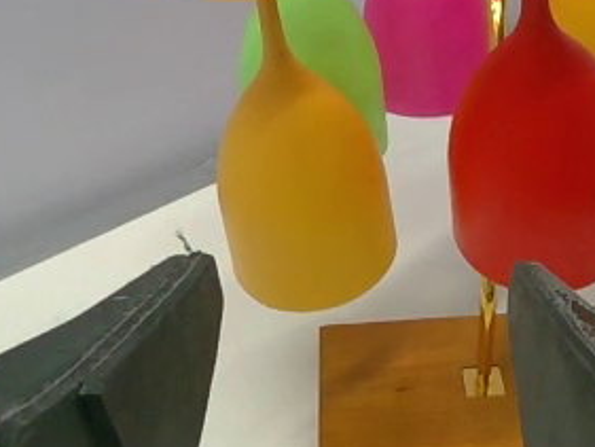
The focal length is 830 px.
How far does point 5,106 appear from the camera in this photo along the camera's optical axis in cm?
66.7

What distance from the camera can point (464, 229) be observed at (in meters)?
0.353

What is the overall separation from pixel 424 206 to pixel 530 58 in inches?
16.05

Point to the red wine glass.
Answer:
(543, 151)

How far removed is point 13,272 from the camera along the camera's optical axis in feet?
2.341

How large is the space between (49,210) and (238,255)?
397 millimetres

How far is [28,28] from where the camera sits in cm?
64.5

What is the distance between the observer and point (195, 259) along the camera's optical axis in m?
0.141

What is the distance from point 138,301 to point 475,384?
43.7 centimetres

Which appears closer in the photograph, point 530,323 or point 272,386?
point 530,323

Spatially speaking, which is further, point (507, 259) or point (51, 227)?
point (51, 227)

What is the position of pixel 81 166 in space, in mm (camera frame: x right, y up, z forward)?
(-184, 50, 735)

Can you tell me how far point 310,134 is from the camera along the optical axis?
13.55 inches

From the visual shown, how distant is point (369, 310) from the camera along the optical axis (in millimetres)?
616

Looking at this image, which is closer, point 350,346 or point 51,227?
point 350,346

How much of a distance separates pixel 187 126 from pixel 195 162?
0.039 meters

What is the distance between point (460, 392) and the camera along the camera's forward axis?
523 mm

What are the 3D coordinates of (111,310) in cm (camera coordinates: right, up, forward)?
(-2.5, -1.2, 11.6)
